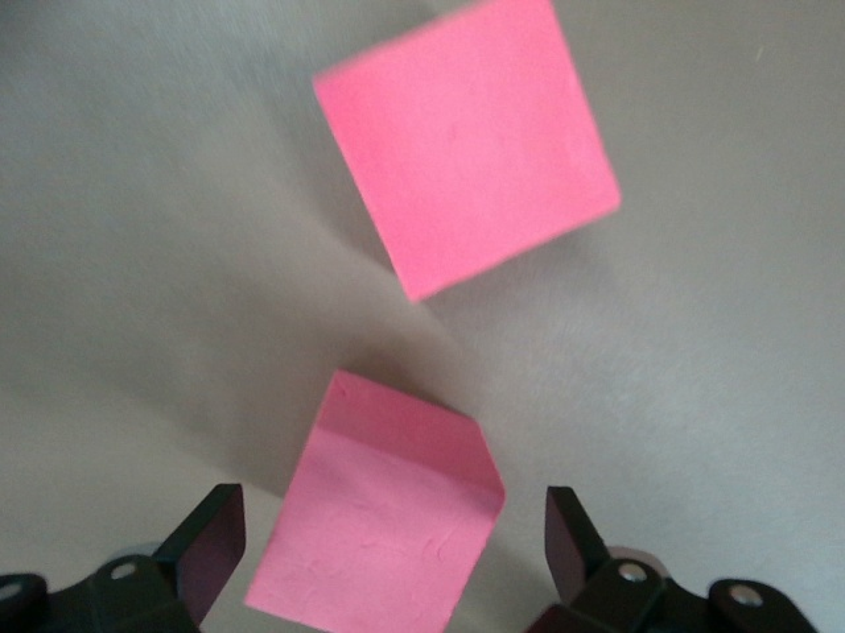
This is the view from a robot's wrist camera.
the red block @ (384, 529) distance (gripper tips)	2 cm
